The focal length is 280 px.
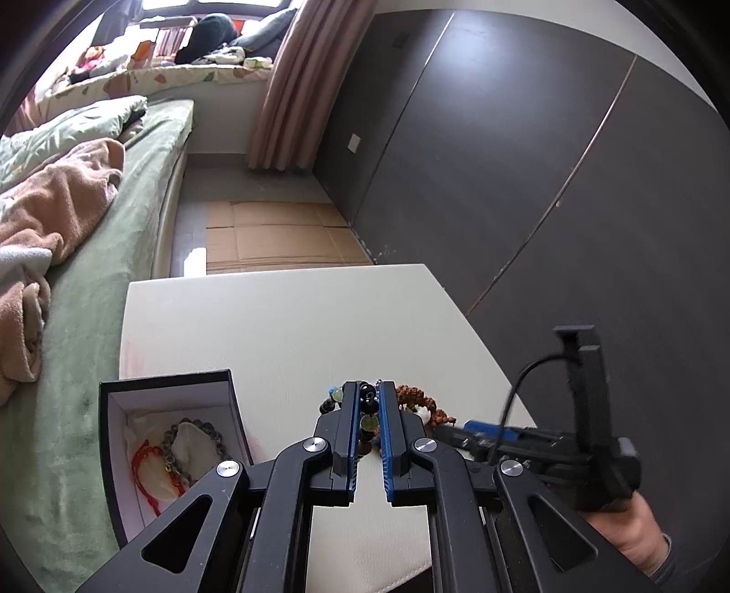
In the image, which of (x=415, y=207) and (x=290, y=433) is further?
(x=415, y=207)

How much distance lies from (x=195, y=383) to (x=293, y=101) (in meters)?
1.57

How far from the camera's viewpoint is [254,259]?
0.98 meters

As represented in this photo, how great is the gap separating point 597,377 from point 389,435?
14.5cm

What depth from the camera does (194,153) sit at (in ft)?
3.98

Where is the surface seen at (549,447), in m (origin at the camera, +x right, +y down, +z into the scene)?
(0.120, 0.086, 0.142)

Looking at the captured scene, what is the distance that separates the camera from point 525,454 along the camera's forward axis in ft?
0.46

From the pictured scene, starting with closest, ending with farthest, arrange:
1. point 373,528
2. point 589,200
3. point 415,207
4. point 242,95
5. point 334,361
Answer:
point 373,528
point 334,361
point 589,200
point 415,207
point 242,95

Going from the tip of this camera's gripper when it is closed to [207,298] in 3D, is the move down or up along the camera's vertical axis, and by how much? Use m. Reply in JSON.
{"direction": "up", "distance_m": 0.056}

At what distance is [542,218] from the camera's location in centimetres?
57.3

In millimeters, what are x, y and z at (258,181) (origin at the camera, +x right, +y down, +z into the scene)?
(-621, -775, 1384)

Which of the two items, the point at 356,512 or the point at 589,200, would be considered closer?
the point at 356,512

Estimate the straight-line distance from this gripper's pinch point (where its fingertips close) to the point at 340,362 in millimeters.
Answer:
158

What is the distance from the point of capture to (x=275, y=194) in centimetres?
134.5

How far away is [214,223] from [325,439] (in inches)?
48.55

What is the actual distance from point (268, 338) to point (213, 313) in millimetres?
67

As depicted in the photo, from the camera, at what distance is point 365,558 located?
0.16 m

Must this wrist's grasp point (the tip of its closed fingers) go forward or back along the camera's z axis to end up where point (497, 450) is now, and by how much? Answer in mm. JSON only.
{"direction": "forward", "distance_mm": 24}

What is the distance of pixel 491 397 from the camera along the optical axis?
32.2cm

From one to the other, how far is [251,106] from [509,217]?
1.48 meters

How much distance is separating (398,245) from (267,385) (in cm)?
90.6

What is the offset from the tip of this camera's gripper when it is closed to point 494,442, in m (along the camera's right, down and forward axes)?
(0.088, 0.051, 0.035)

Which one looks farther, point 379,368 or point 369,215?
point 369,215

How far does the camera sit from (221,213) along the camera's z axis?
1.09 metres

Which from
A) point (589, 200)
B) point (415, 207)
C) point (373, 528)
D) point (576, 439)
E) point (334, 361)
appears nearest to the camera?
point (576, 439)

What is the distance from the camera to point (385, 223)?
3.623 feet

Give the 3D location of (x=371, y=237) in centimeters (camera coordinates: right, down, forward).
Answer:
(1.7, -35.0, 120.3)
